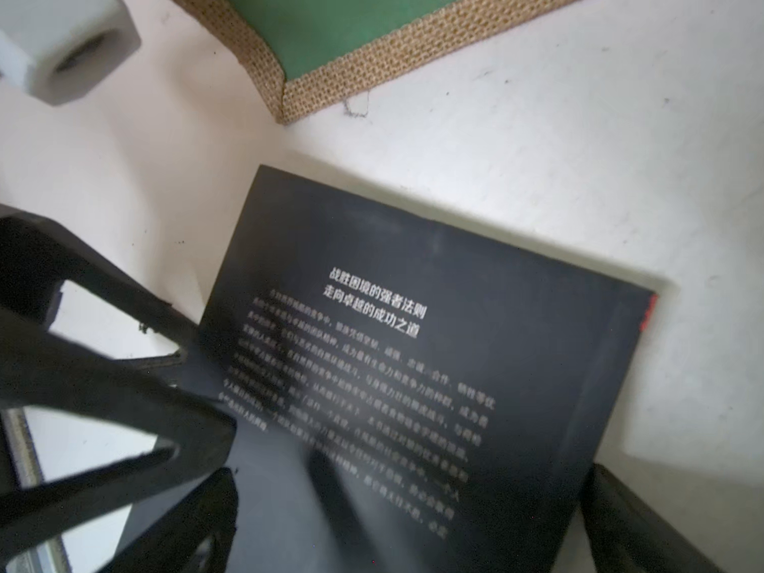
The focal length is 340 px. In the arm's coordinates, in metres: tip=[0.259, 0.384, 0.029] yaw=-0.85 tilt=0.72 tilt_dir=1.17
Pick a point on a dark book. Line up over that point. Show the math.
Dark book: pixel (413, 357)
Spot straight below the gripper: (412, 478)
Gap right in the picture ≈ 0.001 m
Gap up in the picture ≈ 0.034 m
Picture right, in the arm's axes = (cos(yaw), sin(yaw)) = (cos(-0.85), sin(-0.85)) = (0.660, -0.751)
Picture up, in the arm's axes = (-sin(yaw), cos(yaw)) = (0.751, 0.660)
Move = gap right × picture right + gap up × picture up = 0.001 × (0.660, -0.751) + 0.034 × (0.751, 0.660) = (0.026, 0.022) m
New position = tip + move = (0.259, 0.384) + (0.026, 0.022) = (0.285, 0.406) m
Length of the move = √(0.026² + 0.022²) = 0.034 m
Lined up already (within 0.02 m)? 0.034 ≥ 0.02, so no
